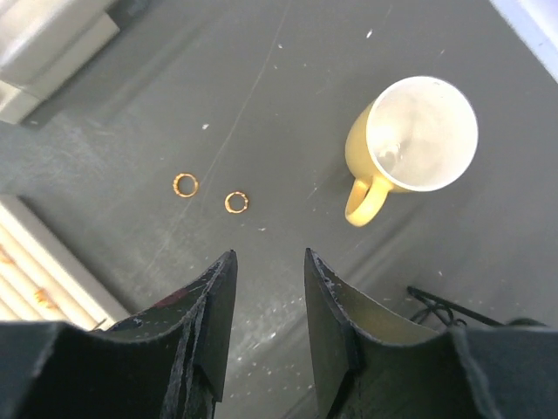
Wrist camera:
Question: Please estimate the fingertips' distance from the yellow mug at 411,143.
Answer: 223 mm

